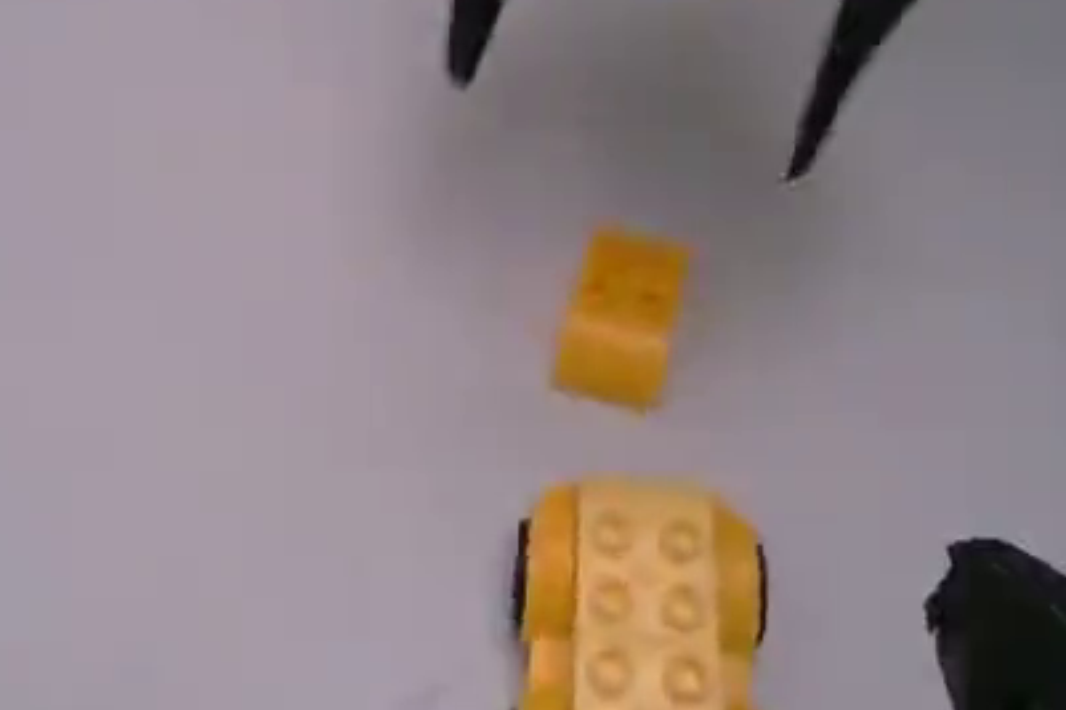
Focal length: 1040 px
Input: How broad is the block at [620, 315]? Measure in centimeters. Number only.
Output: 3.1
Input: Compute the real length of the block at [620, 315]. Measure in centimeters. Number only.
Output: 5.4
